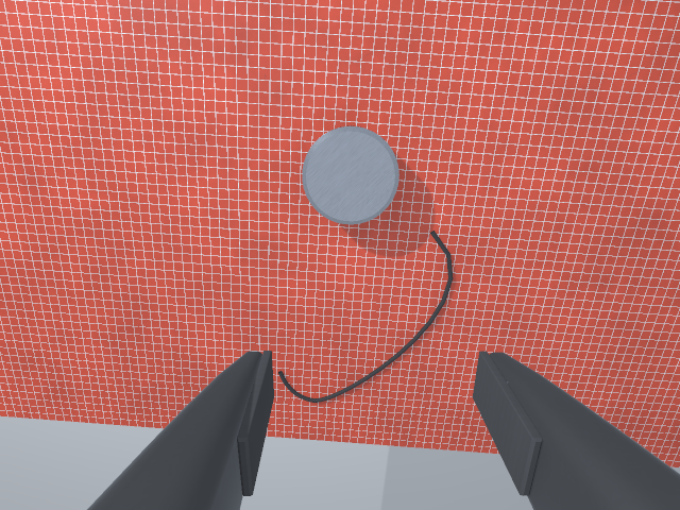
Measured point to point, the can at (350, 175) and the point at (18, 163) are 323 mm apart.
A string stretched from the point at (628, 224) to the point at (379, 430) would measure 344 mm.
In this image, the depth of the can at (350, 175) is roughly 338 mm.
Measured from the camera, the point at (18, 163) is 378 mm away.
The z-distance from the camera to the point at (304, 347) is 434 mm.
For the point at (537, 39) versus the point at (609, 414), the deeper object is the point at (609, 414).
